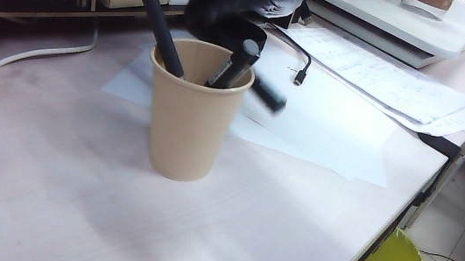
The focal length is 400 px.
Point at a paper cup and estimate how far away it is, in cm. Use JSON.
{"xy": [193, 114], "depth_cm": 27.2}
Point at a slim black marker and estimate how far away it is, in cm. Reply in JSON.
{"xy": [151, 0], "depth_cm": 27.0}
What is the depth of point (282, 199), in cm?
33.4
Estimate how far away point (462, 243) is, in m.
1.579
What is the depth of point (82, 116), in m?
0.344
